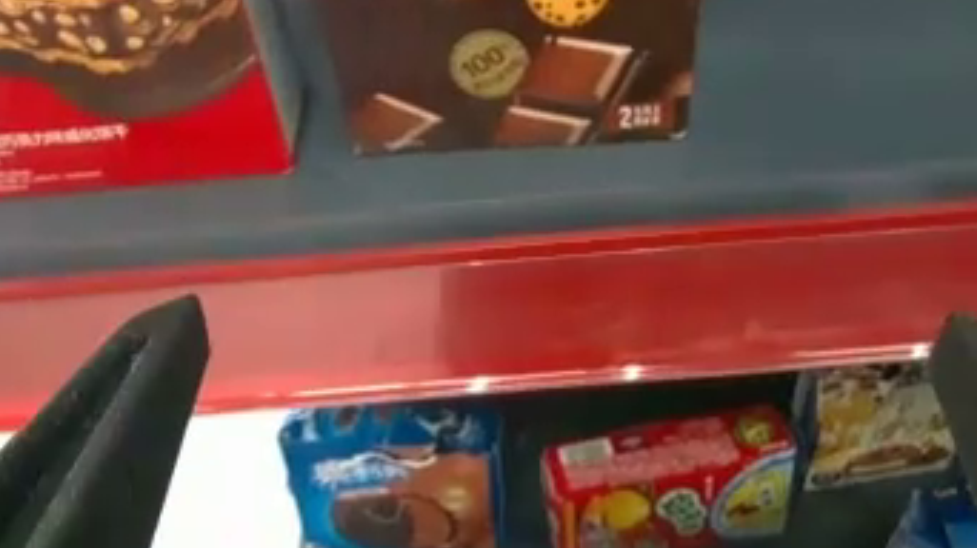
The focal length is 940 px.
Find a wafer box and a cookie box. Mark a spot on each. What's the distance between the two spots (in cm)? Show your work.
Wafer box: pixel (49, 9), depth ≈ 20.4 cm
Cookie box: pixel (495, 9), depth ≈ 21.0 cm
Offset in the image plane ≈ 9.8 cm
Depth offset = 21.0 - 20.4 = 0.6 cm
Total distance = √(offset in the image plane² + depth offset²) = √(9.8² + 0.6²) = 9.8 cm
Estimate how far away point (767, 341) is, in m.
0.234
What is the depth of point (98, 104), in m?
0.223
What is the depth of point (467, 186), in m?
0.231
